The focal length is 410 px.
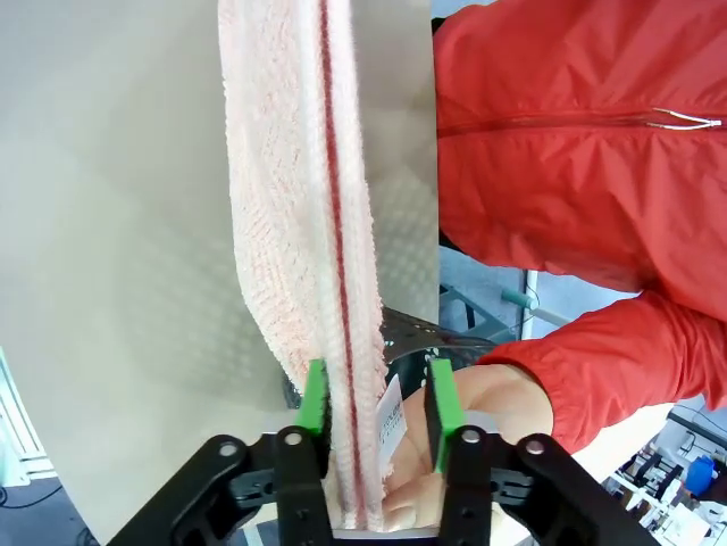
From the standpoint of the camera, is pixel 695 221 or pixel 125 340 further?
pixel 125 340

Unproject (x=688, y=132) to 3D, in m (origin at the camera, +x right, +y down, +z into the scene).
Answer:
(0.264, -0.121, 0.244)

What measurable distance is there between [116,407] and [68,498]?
1438 millimetres

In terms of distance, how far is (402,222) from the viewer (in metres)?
0.536

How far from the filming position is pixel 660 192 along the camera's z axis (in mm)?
281

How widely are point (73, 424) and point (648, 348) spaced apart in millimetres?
643

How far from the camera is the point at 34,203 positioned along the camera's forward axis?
0.336 m

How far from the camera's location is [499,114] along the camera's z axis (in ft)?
1.340

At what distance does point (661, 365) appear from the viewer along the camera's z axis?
0.302 meters

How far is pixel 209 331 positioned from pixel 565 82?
18.46 inches

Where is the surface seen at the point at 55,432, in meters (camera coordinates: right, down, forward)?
(-0.399, 0.196, 0.395)

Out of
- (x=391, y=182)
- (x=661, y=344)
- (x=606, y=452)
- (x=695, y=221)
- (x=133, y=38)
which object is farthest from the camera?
(x=606, y=452)

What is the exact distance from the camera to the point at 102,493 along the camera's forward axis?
1.442 feet

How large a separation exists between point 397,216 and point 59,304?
0.432m

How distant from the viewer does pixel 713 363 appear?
299mm

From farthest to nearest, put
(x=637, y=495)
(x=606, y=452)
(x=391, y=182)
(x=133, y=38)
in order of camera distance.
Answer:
1. (x=637, y=495)
2. (x=606, y=452)
3. (x=391, y=182)
4. (x=133, y=38)

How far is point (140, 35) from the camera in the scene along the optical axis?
0.341 m

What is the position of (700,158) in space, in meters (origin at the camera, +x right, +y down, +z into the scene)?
(0.272, -0.099, 0.243)

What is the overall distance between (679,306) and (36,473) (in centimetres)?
97.4

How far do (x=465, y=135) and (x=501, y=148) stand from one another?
2.75 inches

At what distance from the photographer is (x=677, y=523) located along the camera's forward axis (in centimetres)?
206.5

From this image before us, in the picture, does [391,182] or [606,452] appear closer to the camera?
[391,182]

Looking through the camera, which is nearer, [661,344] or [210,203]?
[661,344]
